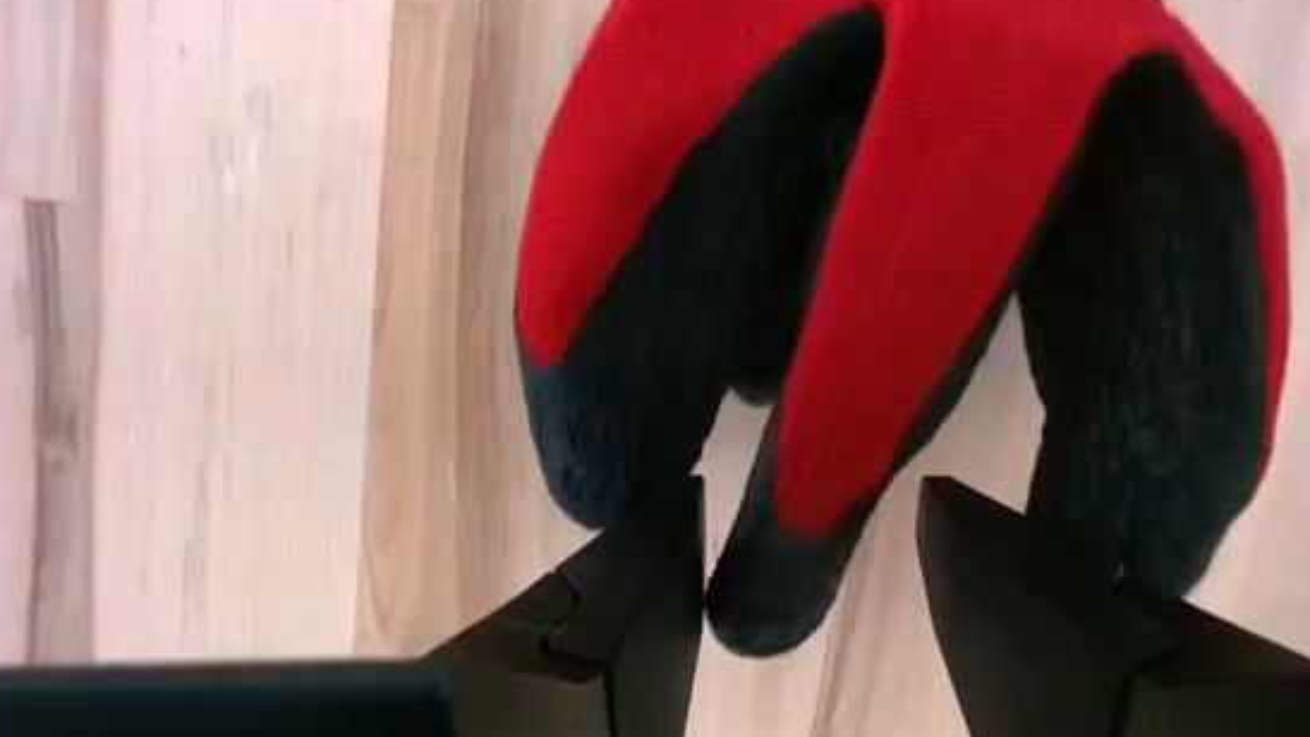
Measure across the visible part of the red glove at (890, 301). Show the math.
Physical span: about 8.8 cm
Edge pixels: (516, 301), (1287, 301)
Span in the image = 1287 - 516 = 771 px
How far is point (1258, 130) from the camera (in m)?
0.085
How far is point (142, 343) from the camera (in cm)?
13.0
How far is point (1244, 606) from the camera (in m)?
0.175
